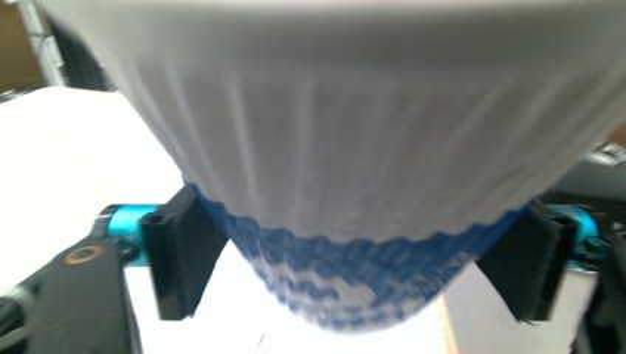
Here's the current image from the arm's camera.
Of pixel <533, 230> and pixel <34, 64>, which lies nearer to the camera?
pixel <533, 230>
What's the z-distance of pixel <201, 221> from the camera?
8.1 centimeters
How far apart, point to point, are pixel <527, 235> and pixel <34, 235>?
32.0 centimeters
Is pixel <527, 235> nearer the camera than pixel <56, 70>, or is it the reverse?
pixel <527, 235>
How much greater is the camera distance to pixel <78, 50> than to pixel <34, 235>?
82.2 centimeters
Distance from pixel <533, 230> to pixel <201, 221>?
8.0 centimeters
